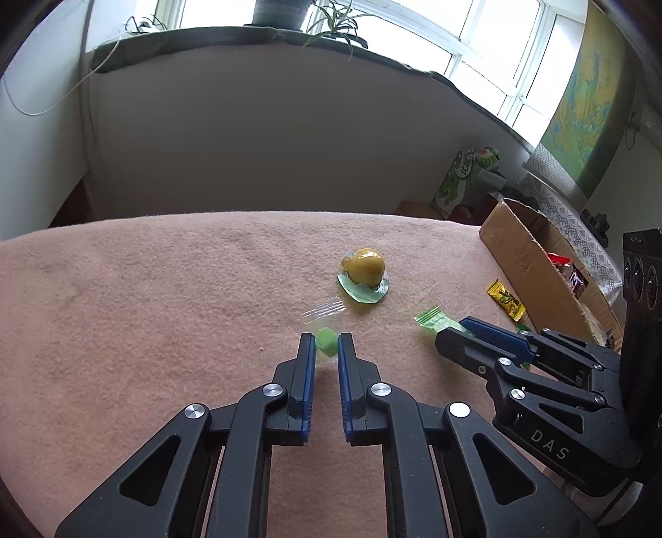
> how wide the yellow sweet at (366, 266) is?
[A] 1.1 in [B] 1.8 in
[A]
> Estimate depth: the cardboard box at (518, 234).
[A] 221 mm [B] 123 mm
[A]
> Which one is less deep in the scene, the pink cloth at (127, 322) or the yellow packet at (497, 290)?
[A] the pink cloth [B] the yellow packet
[A]
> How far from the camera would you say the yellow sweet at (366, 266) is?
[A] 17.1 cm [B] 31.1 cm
[A]
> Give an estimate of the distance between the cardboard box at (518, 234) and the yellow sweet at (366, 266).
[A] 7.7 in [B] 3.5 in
[A]
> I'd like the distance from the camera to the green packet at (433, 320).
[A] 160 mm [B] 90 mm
[A]
